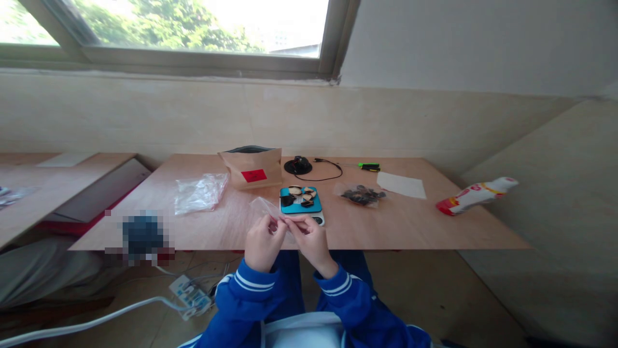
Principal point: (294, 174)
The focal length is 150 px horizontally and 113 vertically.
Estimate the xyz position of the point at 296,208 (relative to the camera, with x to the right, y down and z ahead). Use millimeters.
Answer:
(6, 139, 476)

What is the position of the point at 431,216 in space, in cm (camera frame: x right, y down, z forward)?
(44.8, 18.0, 50.8)

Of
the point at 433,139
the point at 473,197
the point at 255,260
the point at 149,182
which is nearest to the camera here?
the point at 255,260

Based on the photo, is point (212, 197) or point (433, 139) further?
point (433, 139)

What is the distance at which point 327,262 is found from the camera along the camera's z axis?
0.271 metres

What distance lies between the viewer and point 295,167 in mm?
664

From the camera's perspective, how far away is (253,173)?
0.472 meters

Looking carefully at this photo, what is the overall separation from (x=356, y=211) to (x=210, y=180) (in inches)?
20.87

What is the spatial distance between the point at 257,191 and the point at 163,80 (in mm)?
543

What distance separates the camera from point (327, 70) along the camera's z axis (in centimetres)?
47.0

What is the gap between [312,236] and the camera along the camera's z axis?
0.915 feet

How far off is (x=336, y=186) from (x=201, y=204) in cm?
47.1

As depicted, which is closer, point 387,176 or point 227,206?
point 227,206

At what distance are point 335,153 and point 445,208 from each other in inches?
18.68

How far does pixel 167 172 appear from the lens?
635 millimetres

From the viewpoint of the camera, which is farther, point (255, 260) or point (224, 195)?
point (224, 195)

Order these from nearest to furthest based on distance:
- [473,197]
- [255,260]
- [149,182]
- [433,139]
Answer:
[255,260]
[473,197]
[149,182]
[433,139]

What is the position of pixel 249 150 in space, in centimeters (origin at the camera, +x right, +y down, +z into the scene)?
(-12.7, -9.3, 43.2)

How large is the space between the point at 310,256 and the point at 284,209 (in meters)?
0.218

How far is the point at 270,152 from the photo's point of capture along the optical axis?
0.433 meters

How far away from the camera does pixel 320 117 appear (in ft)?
1.944

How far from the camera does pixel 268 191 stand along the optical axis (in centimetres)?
57.6

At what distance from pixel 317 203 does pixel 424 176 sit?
0.519 meters
